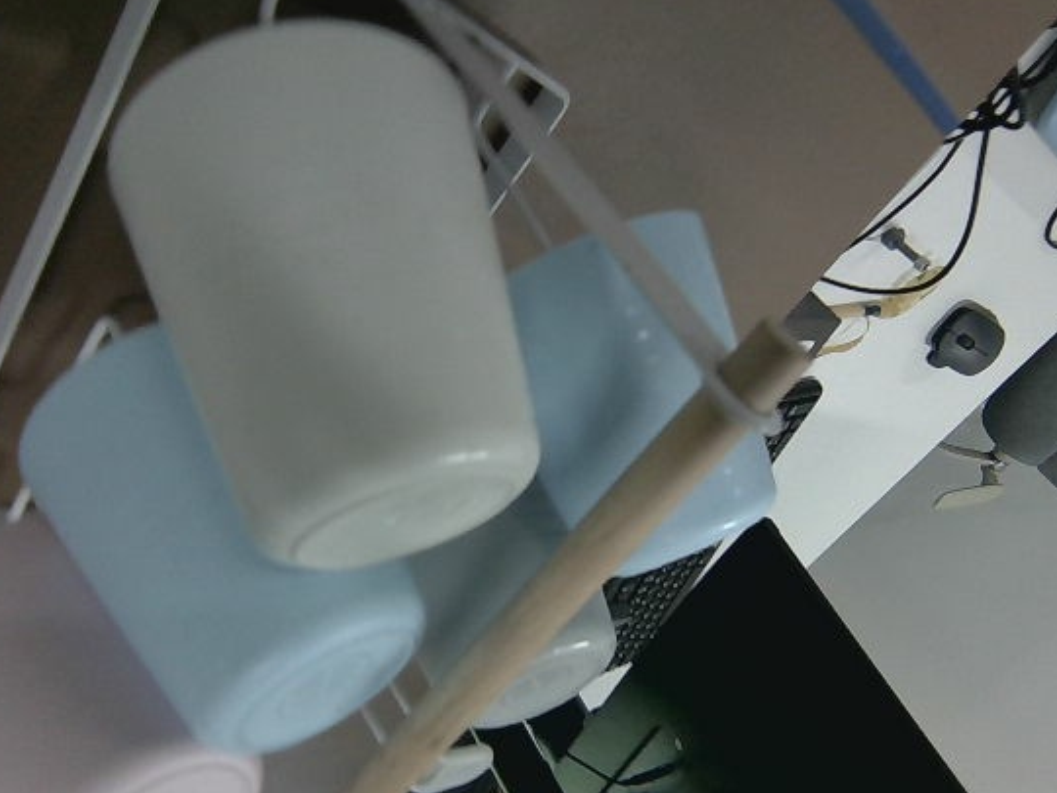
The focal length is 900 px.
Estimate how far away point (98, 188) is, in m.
0.262
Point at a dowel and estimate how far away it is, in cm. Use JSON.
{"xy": [766, 365], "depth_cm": 17.1}
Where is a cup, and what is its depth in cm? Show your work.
Pixel: (296, 167)
Edges: (250, 29), (422, 547)
Span in pixels = sqrt((422 - 250)**2 + (547 - 29)**2) = 546 px
True span ~ 10.2 cm
Distance = focal length * true span / span in pixels = 900 * 10.2 / 546 = 16.8 cm
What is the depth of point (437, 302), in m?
0.164
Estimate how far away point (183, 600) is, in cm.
18.0
